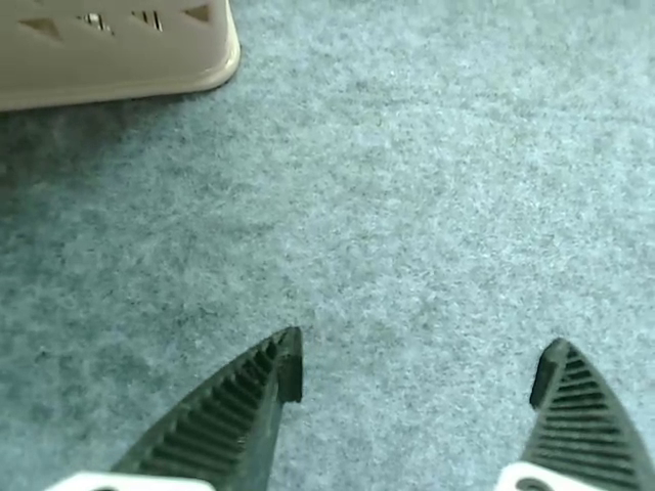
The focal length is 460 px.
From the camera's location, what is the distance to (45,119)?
16.6 centimetres

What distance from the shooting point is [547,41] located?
0.695 feet

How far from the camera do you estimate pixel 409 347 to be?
0.539ft

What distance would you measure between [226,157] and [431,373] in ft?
0.36

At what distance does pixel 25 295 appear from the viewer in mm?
147

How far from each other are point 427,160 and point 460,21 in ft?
0.24

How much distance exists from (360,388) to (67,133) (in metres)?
0.14

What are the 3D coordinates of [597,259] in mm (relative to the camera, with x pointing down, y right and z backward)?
(5, 102, -184)

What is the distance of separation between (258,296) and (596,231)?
13.7 centimetres

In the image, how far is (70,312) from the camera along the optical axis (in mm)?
148

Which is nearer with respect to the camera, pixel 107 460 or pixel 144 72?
pixel 107 460

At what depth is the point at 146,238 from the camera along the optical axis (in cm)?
16.2

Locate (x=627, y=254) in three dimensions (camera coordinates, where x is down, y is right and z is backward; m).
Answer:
(0.003, 0.116, -0.187)

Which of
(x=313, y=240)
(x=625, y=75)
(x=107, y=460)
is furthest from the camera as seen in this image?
(x=625, y=75)

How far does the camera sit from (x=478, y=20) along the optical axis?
0.21 meters

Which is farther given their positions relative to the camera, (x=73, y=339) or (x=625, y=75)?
(x=625, y=75)

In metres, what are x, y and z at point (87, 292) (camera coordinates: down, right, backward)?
(0.015, -0.083, -0.151)

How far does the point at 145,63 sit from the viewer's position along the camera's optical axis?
16.9cm

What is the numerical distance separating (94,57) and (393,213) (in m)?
0.12

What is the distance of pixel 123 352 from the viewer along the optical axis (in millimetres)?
149

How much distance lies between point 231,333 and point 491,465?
0.10m

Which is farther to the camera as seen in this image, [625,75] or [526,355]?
[625,75]

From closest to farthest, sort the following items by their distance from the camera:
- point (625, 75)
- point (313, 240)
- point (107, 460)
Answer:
point (107, 460) → point (313, 240) → point (625, 75)
